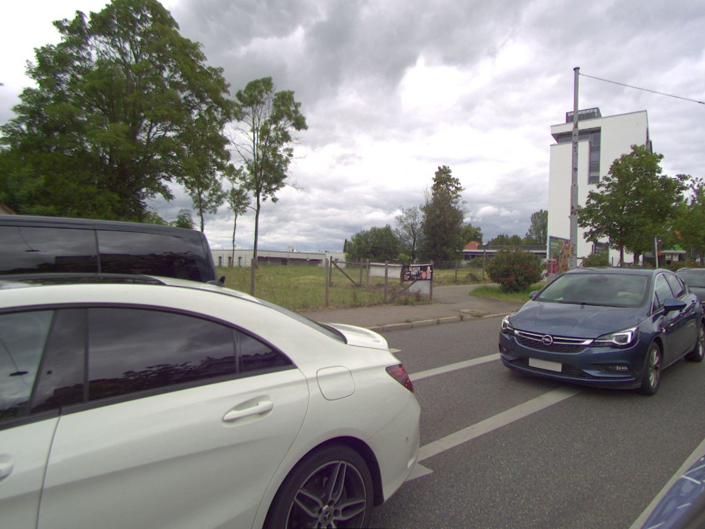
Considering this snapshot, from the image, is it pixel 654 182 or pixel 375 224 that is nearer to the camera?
pixel 654 182

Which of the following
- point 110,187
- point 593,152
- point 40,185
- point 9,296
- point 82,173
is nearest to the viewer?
point 9,296

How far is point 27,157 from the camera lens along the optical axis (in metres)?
20.1

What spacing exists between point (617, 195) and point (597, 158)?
54418 mm

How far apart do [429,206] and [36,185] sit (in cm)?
4775

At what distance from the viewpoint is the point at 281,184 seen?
32.0 metres

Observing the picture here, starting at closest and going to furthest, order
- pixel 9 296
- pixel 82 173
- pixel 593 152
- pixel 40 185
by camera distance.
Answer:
pixel 9 296
pixel 40 185
pixel 82 173
pixel 593 152

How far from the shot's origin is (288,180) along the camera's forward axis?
3431 centimetres

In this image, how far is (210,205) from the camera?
3844 cm

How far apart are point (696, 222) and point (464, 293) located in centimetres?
3093

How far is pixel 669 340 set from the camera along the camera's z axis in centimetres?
553

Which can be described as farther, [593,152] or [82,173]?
[593,152]

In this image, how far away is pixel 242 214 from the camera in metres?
41.2

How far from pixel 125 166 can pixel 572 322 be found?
2658 cm

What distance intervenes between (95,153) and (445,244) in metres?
45.3

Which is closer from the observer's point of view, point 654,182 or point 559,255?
point 654,182

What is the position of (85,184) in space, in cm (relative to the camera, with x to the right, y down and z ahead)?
(-1344, -389, 2173)

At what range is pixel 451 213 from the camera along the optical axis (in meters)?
59.8

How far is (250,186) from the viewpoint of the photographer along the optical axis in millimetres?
32950

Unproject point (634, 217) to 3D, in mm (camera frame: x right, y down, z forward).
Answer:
(16496, -2611, 25840)

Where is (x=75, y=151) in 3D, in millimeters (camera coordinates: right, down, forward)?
(-16183, -6366, 25206)

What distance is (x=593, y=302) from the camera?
5591 mm

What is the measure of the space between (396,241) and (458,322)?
47.8 meters
